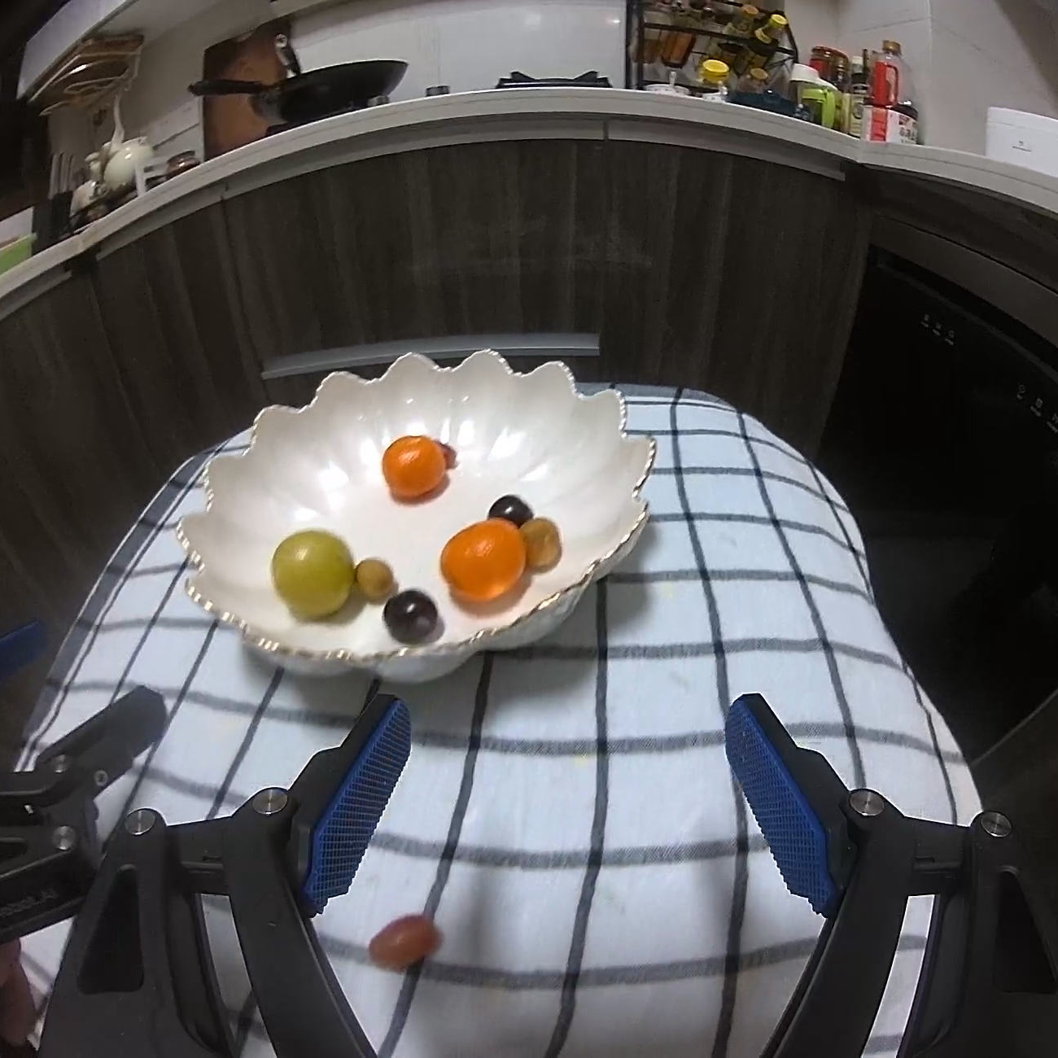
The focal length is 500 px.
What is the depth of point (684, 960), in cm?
14.4
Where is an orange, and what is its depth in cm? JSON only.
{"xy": [481, 563], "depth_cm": 25.0}
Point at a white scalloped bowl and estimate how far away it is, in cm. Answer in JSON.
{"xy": [526, 435], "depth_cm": 36.1}
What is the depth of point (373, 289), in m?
0.64
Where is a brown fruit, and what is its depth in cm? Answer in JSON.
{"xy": [408, 938], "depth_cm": 14.0}
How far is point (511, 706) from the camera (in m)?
0.23
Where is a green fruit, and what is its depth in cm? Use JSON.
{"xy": [309, 563], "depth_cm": 23.6}
